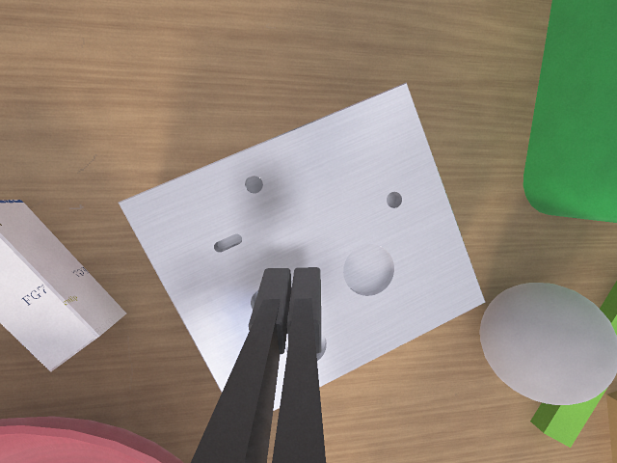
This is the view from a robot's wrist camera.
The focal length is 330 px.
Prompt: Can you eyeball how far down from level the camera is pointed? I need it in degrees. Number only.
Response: 81

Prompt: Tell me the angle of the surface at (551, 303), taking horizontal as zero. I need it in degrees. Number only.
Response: 64

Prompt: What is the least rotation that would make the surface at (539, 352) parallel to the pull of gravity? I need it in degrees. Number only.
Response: 40

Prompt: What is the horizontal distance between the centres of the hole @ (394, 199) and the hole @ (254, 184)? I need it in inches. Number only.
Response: 2.2

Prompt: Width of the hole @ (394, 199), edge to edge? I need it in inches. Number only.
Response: 0.3

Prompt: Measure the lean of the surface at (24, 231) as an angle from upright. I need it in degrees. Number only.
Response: 0

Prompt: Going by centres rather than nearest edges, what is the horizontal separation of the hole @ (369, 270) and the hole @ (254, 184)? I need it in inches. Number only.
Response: 2.2

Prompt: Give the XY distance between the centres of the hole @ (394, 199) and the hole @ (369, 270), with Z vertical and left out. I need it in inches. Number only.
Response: 1.2

